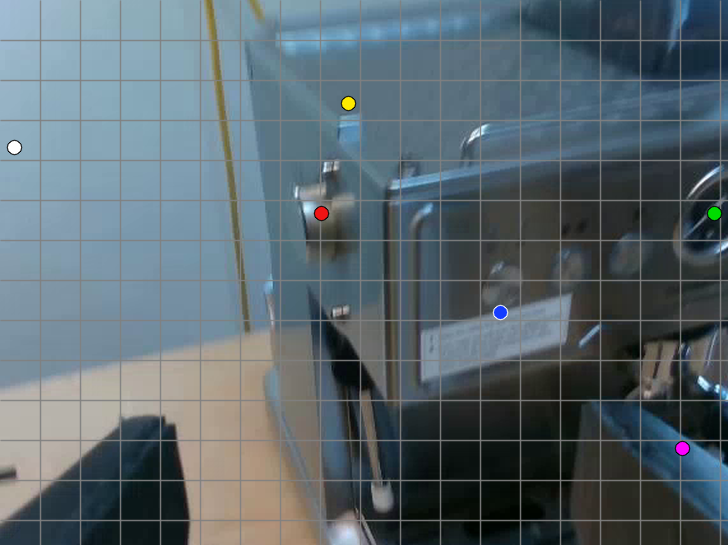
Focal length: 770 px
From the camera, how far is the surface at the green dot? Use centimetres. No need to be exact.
About 33 cm from the camera.
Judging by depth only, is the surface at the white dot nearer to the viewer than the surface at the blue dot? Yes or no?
No
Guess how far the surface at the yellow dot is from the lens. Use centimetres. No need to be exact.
The surface at the yellow dot sits about 36 cm away.
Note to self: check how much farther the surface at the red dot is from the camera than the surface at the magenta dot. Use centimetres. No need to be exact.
Looks like 25 cm.
